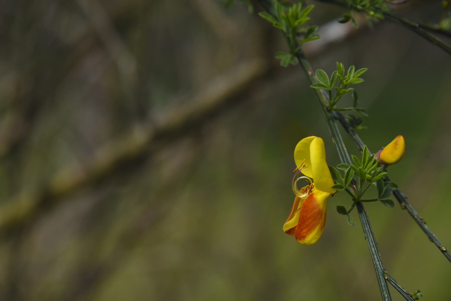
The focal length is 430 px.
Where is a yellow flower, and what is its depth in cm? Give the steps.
Location: (311, 193)
Edge pixels: (305, 244), (314, 136)
Span in pixels = sqrt((314 - 305)**2 + (244 - 136)**2) = 108 px
Actual span ~ 2.5 cm
Distance from the camera = focal length * actual span / span in pixels = 430 * 2.5 / 108 = 10.0 cm
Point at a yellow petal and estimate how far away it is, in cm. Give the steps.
Location: (320, 166)
Edge pixels: (314, 138), (325, 192)
Span in pixels = sqrt((325 - 314)**2 + (192 - 138)**2) = 55 px
Actual span ~ 1.2 cm
Distance from the camera = focal length * actual span / span in pixels = 430 * 1.2 / 55 = 9.4 cm
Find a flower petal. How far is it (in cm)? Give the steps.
Location: (312, 218)
Edge pixels: (304, 244), (320, 191)
Span in pixels = sqrt((320 - 304)**2 + (244 - 191)**2) = 55 px
Actual span ~ 1.3 cm
Distance from the camera = focal length * actual span / span in pixels = 430 * 1.3 / 55 = 10.2 cm
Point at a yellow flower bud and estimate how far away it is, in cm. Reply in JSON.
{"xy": [392, 151], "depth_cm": 9.3}
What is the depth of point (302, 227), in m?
0.097
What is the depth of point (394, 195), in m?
0.090
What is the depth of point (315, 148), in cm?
9.6
